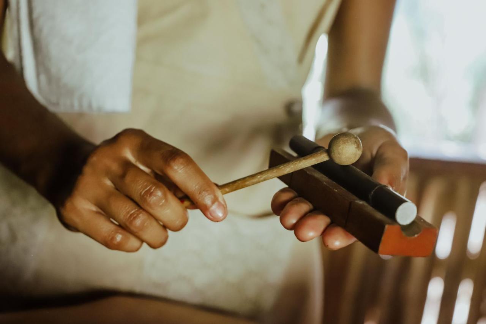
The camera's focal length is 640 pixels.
Q1. Find the distance between the wooden block at (358, 213) and the wooden instrument at (336, 152).
A. 6 cm B. 3 cm C. 16 cm D. 9 cm
A1. A.

Q2. Identify the one closer to the camera: the black metal cylinder at (359, 184) or the spot at pixel (186, 73).
A. the spot at pixel (186, 73) B. the black metal cylinder at (359, 184)
A2. B.

Q3. What depth does the camera see the spot at pixel (0, 219) at?
A. 69 cm B. 178 cm C. 111 cm D. 43 cm
A3. A.

Q4. Of the wooden instrument at (336, 152) and the spot at pixel (158, 71), which sits deeper in the scene?
A. the spot at pixel (158, 71) B. the wooden instrument at (336, 152)
A4. A.

Q5. What is the distance between the camera and the wooden block at (358, 213)?
A. 74 cm B. 107 cm C. 51 cm D. 154 cm
A5. C.

Q6. Please tell me the depth of the spot at pixel (41, 177) as seen from the camera.
A. 60 cm B. 31 cm
A6. A.

Q7. Work out how far the black metal cylinder at (359, 184) is from the spot at pixel (41, 177).
A. 29 cm B. 5 cm C. 16 cm D. 9 cm
A7. A.

